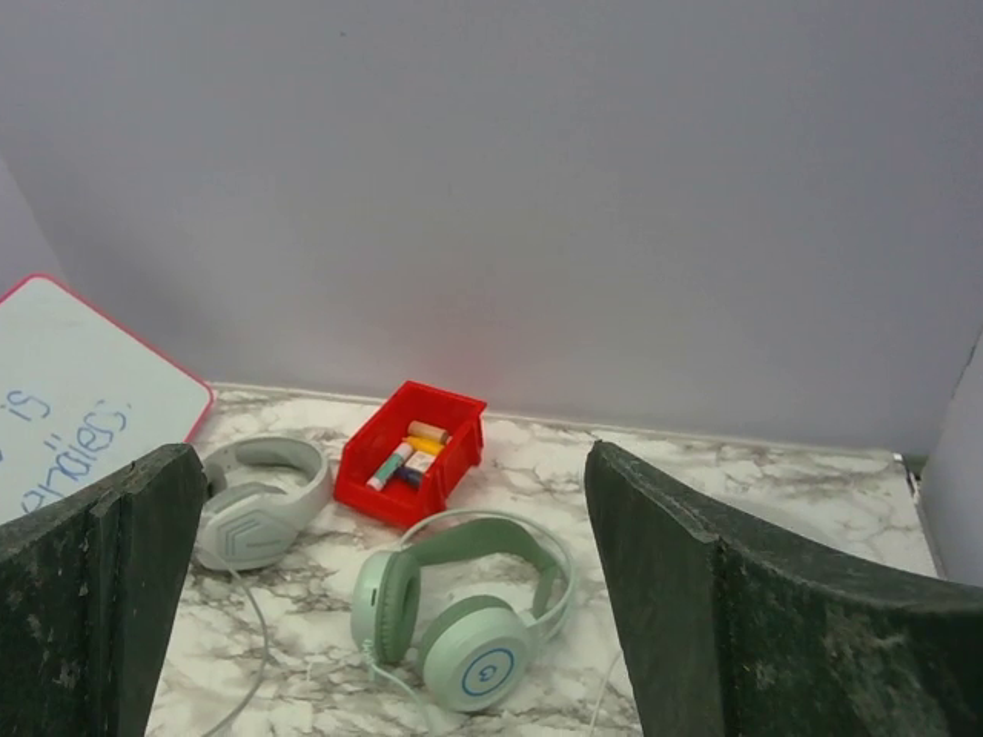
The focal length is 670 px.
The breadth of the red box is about fourteen centimetres.
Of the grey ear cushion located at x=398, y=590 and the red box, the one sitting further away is the red box.
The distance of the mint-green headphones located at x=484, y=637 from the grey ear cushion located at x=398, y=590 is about nine centimetres.
